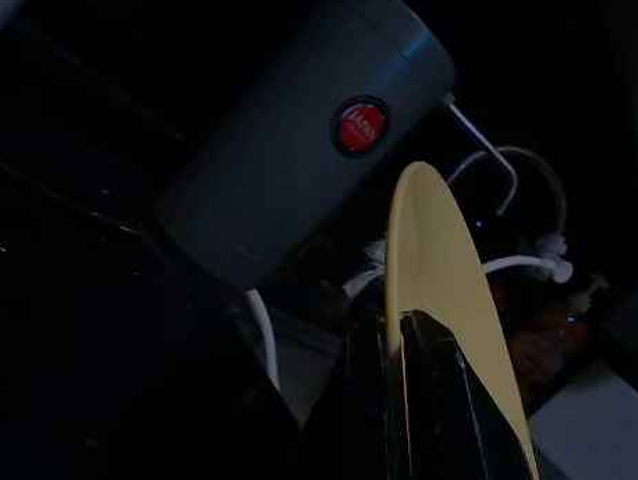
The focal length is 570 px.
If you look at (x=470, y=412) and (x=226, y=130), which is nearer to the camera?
(x=470, y=412)

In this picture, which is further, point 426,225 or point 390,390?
point 426,225

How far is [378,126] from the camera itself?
0.425 metres

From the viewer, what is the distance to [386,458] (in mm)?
72

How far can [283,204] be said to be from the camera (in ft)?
1.432

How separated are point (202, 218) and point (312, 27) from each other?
164 mm

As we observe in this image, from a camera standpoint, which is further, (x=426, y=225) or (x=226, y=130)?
(x=226, y=130)

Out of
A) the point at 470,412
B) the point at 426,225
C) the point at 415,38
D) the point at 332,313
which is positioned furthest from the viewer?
the point at 332,313

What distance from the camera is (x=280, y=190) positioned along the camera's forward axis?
43.2 centimetres

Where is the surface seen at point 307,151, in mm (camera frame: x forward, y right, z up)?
(424, -8, 67)

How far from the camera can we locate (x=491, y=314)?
0.779ft

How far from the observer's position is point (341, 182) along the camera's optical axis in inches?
17.69

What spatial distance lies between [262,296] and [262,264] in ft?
0.280

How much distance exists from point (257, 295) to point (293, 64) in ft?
0.675

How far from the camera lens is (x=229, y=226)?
1.417 feet

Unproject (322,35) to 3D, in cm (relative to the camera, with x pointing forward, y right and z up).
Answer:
(40.8, 0.3, 14.9)

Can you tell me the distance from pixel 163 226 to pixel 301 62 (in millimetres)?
162

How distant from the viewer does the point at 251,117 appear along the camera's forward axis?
1.399ft

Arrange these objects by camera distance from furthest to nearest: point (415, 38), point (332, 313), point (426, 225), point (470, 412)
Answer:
point (332, 313) > point (415, 38) > point (426, 225) > point (470, 412)

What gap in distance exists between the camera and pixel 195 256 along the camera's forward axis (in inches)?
17.16

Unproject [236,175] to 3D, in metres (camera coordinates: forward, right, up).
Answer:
(0.426, -0.061, 0.049)

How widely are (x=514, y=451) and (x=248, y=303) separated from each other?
436mm

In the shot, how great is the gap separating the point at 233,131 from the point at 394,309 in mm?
351
